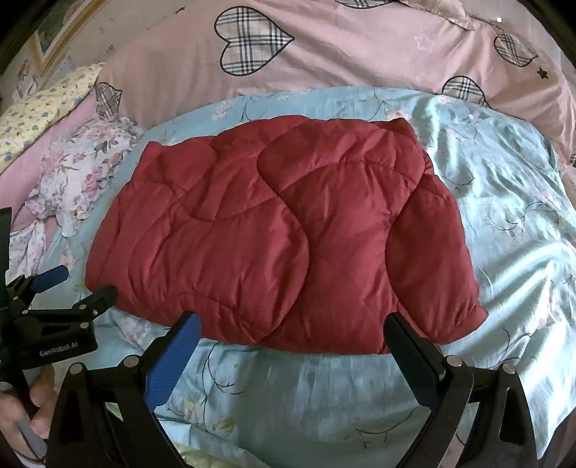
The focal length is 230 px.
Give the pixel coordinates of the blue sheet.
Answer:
(508,224)

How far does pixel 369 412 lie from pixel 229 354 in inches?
6.40

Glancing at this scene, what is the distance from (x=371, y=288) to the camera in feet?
0.50

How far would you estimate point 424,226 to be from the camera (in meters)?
0.17

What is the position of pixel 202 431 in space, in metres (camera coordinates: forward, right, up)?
(0.172, -0.099, -0.222)

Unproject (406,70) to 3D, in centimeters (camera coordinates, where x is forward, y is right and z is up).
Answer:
(40.9, 29.5, 42.0)

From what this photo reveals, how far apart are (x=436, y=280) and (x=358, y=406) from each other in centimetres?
12.4

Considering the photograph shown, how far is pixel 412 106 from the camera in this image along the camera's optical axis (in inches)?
16.27

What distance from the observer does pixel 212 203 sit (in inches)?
8.73

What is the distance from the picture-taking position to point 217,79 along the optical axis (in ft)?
1.61

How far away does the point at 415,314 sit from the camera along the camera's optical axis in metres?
0.14

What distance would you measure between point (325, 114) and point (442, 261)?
1.411 feet

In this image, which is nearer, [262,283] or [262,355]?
[262,283]

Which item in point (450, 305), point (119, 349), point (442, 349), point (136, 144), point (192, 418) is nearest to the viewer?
point (450, 305)

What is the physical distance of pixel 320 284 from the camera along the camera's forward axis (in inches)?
6.32

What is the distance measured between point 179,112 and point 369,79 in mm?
549

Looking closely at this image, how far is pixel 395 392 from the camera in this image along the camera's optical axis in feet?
0.47

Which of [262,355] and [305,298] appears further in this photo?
[262,355]
